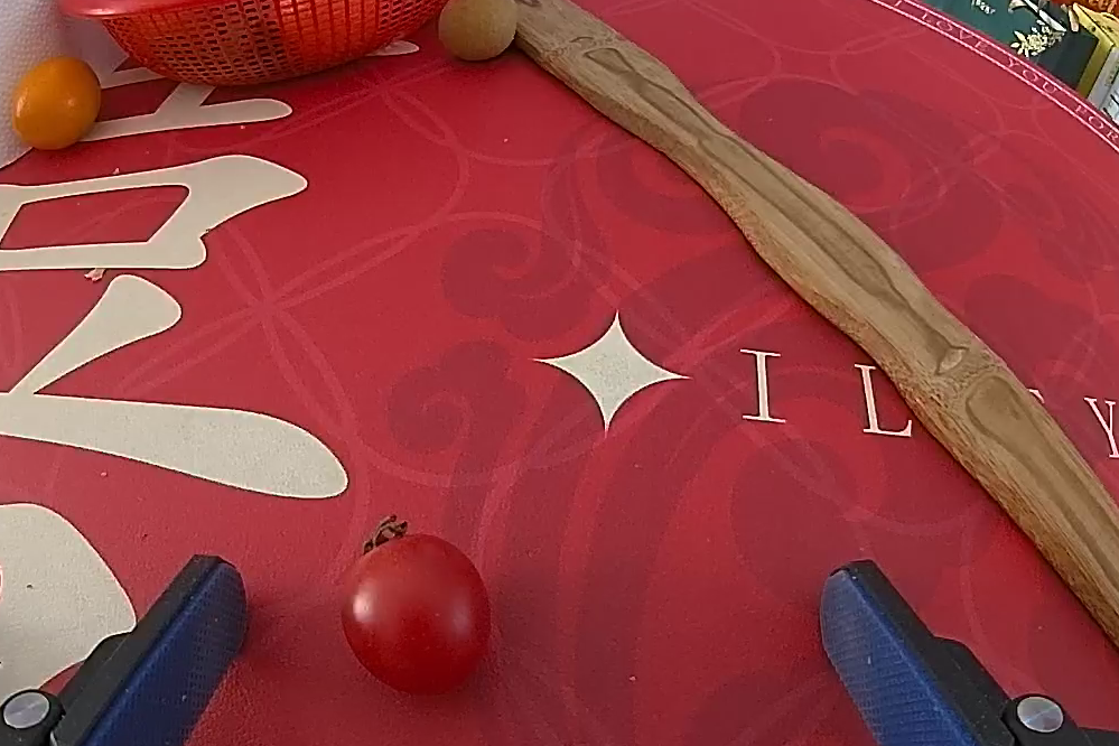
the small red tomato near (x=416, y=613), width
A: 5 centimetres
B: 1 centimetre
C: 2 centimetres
C
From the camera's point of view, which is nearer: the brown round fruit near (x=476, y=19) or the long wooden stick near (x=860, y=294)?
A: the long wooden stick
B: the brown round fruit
A
